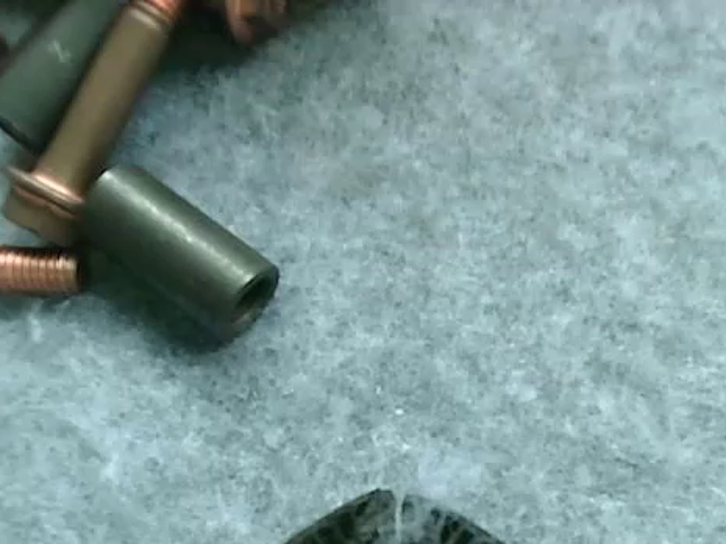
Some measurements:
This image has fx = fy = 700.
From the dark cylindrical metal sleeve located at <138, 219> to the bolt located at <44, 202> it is 1.9 cm.
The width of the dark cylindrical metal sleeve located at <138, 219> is 1.6 cm.
